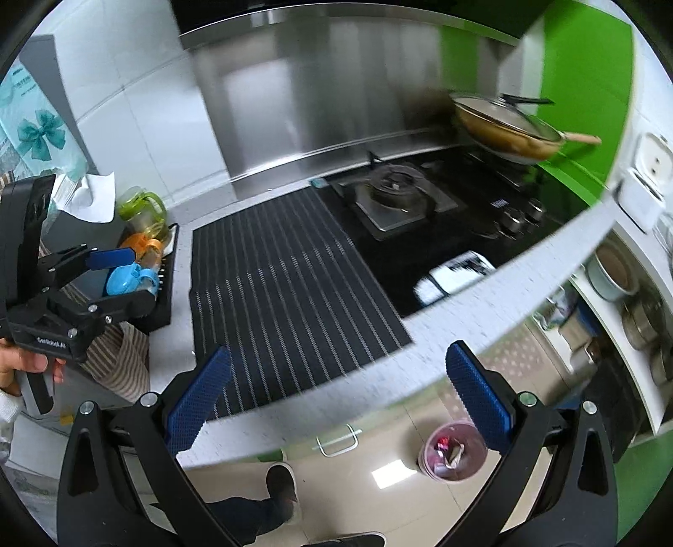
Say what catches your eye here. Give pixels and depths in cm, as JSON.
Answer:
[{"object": "pink trash bin", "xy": [452, 457], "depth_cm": 67.3}, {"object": "stove", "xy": [404, 200], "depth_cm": 46.8}]

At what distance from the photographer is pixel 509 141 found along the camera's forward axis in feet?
1.412

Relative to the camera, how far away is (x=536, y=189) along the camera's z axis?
20.23 inches

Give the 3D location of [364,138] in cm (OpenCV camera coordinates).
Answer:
(7.2, -34.8, 60.3)

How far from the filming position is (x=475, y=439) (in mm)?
625

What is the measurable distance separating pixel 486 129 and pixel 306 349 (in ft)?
1.941

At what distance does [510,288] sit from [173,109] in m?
0.719

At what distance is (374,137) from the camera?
609mm

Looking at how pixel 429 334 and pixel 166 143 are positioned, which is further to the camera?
pixel 166 143

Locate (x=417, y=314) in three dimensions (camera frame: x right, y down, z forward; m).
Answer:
(0.113, 0.059, 0.349)

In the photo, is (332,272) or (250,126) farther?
(250,126)

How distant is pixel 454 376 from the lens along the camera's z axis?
9.8 cm

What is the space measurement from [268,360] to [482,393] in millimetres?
303

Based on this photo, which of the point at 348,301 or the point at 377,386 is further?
the point at 348,301

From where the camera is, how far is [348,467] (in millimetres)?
801

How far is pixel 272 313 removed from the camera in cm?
37.5

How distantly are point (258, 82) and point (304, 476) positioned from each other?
126.2cm

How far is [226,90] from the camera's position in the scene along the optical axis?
399mm
